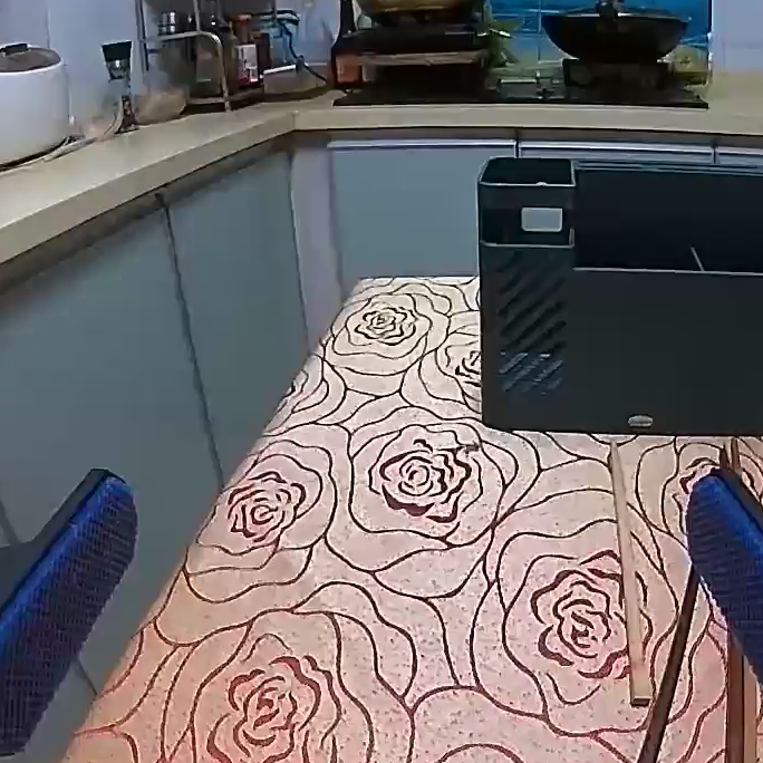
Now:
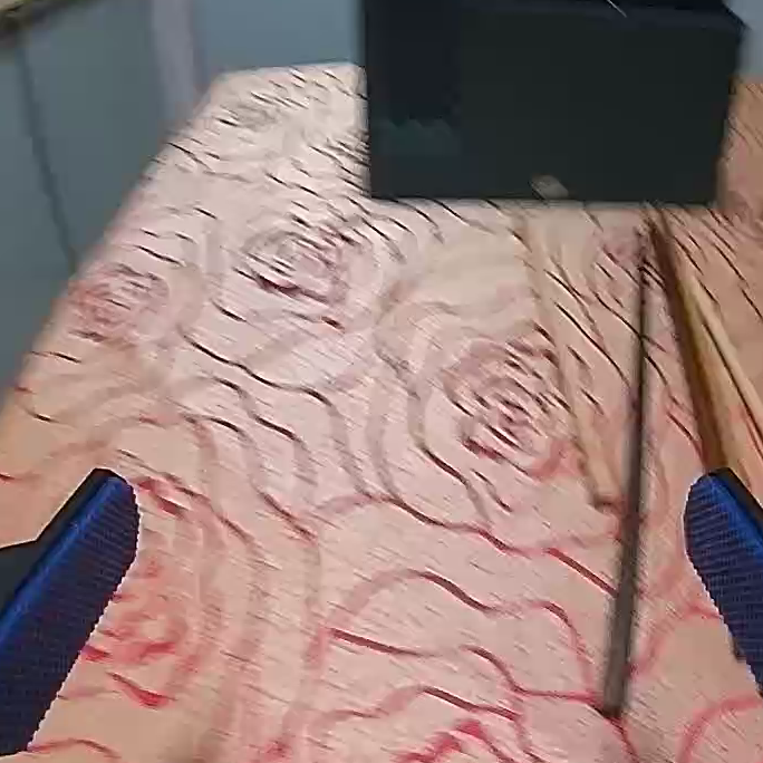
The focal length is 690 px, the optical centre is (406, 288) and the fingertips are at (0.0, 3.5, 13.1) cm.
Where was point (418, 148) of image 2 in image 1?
[528, 384]
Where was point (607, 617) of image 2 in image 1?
out of view
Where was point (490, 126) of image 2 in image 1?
[592, 370]
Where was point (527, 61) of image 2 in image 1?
[624, 317]
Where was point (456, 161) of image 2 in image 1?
[561, 397]
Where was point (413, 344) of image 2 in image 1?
[507, 562]
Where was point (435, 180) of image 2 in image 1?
[542, 414]
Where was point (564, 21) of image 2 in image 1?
[657, 278]
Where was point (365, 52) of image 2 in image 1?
[483, 283]
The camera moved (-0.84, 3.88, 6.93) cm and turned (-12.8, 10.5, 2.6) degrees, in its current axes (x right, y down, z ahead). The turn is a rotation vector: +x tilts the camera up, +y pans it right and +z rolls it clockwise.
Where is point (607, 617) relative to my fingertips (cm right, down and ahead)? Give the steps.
In image 1: out of view, so can't triangulate
Depth ≈ 17.3 cm
Right of the camera ≈ 5.7 cm
Down from the camera ≈ 9.3 cm
From the fingertips = (right, down, depth) − fingertips = (5.7, 9.3, 17.3) − (0.0, 3.5, 13.1) = (5.7, 5.8, 4.2) cm
Between the fingers? no
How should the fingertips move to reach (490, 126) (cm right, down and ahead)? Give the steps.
In image 1: (592, 370)
Lens distortion: too large to triangulate
Depth ≈ 35.6 cm
Right of the camera ≈ 4.5 cm
Down from the camera ≈ -8.6 cm
From the fingertips = (right, down, depth) − fingertips = (4.5, -8.6, 35.6) − (0.0, 3.5, 13.1) = (4.5, -12.1, 22.5) cm
Between the fingers? no
